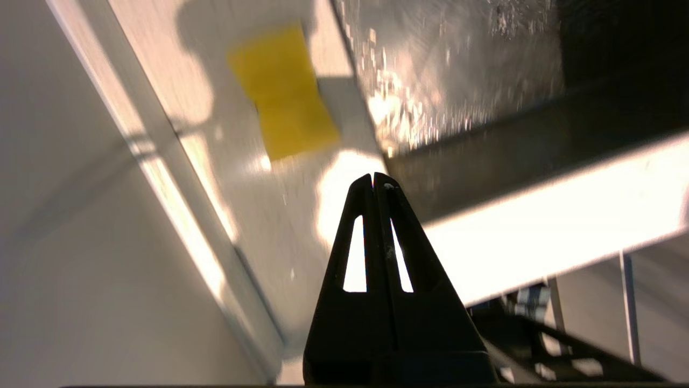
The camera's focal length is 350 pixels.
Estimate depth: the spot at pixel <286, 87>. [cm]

The camera is 29.7cm from the spot at pixel <286, 87>.

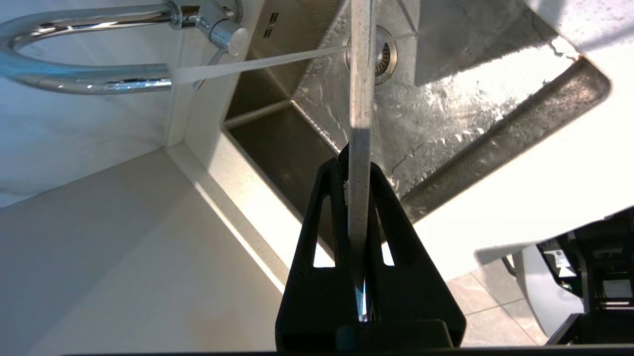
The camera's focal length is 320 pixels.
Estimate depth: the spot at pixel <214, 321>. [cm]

The camera is 67.6cm from the spot at pixel <214, 321>.

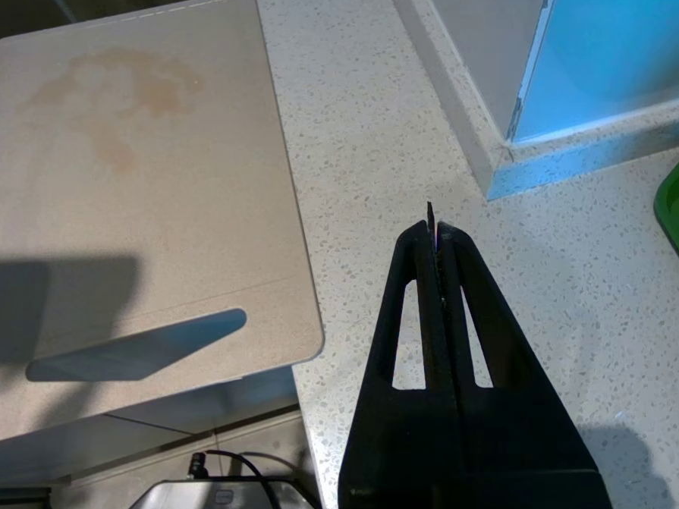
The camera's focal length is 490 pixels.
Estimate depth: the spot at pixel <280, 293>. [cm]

The camera is 35.9cm from the spot at pixel <280, 293>.

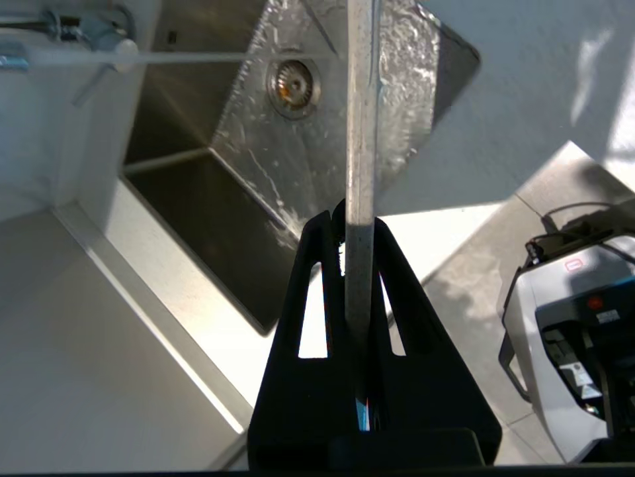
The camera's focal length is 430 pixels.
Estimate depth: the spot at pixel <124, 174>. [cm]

The camera is 77.7cm from the spot at pixel <124, 174>.

